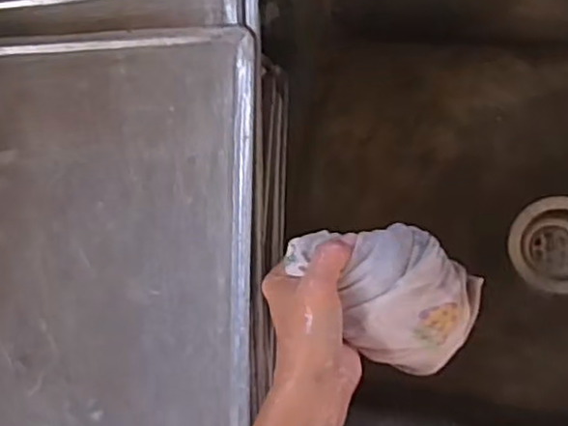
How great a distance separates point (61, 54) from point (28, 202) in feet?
0.394

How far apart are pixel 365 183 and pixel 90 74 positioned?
1.355 feet

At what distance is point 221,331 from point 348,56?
46.1cm

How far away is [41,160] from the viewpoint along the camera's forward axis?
1.606 feet

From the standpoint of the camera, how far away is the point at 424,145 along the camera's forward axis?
82.1cm

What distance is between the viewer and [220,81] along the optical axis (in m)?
0.491

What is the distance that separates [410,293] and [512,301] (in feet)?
1.403

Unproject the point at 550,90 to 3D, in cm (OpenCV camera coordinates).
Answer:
(29.2, -13.7, 80.7)

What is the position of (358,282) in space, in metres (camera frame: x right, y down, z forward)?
(0.044, 0.044, 0.415)

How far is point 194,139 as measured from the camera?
0.491 metres

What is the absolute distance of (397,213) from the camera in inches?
31.99

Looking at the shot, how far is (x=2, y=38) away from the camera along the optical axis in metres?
0.500

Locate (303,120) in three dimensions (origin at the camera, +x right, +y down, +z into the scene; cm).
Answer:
(1.8, -10.3, 74.2)

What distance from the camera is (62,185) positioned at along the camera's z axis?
1.601 feet

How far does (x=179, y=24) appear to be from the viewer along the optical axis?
501 millimetres

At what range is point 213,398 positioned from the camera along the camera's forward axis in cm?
46.2

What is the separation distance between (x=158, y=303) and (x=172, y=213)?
0.070 metres

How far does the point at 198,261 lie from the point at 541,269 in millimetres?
499

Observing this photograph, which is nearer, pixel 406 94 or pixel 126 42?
pixel 126 42

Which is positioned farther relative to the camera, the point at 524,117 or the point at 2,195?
the point at 524,117
